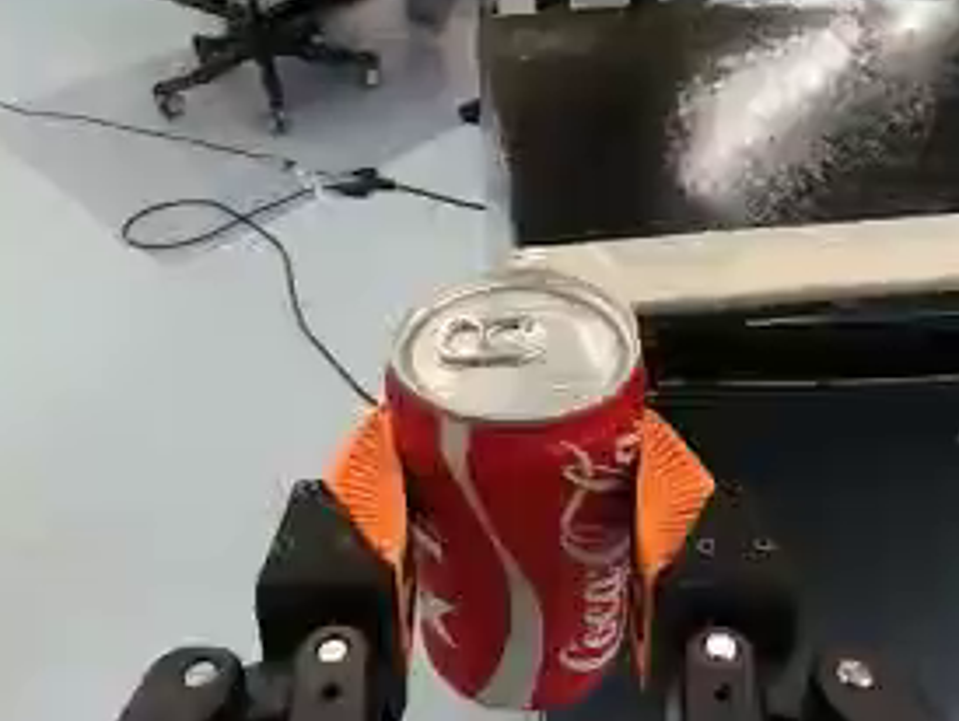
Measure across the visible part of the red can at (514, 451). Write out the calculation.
True size ≈ 11.1 cm
Endpoints: (514, 274), (514, 705)
Size in pixels = 705 − 274 = 431 px
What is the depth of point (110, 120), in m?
2.300
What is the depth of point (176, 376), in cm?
147.5
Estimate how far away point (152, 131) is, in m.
2.244
